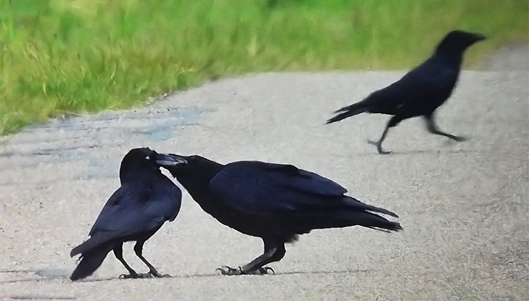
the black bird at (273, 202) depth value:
5 feet
